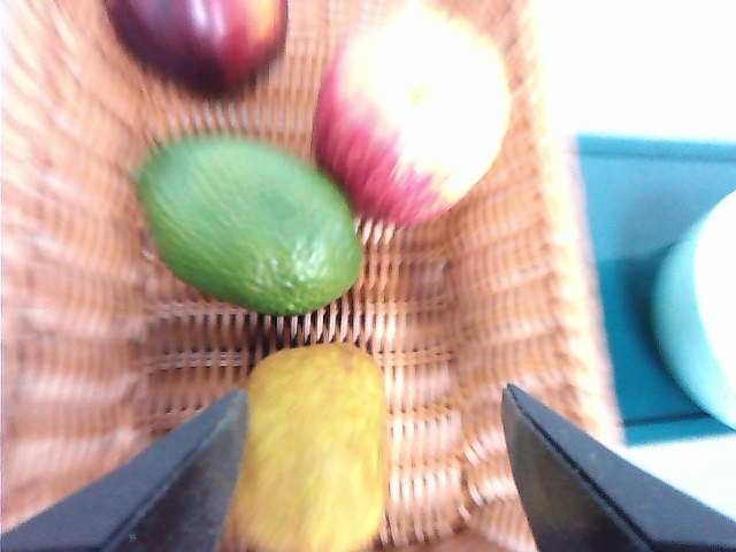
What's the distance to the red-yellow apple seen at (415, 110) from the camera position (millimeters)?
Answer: about 178mm
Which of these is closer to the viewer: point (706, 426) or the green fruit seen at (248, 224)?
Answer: the green fruit seen at (248, 224)
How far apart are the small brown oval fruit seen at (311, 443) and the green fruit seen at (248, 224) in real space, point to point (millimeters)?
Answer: about 74mm
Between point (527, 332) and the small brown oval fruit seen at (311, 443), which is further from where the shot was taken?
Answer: point (527, 332)
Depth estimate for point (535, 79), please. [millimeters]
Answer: about 203mm
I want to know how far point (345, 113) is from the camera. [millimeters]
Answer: about 182mm
